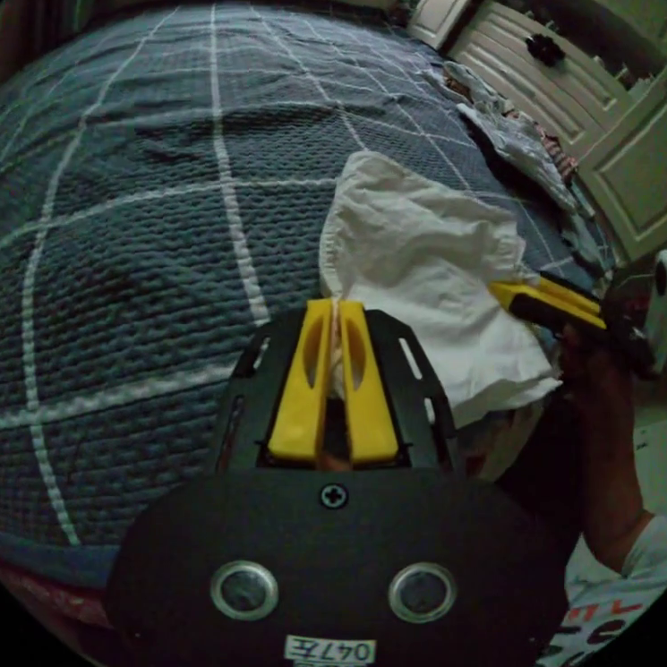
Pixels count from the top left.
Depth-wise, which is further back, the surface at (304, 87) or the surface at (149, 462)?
The surface at (304, 87)
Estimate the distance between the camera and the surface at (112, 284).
14.9 cm
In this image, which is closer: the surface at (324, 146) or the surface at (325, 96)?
The surface at (324, 146)
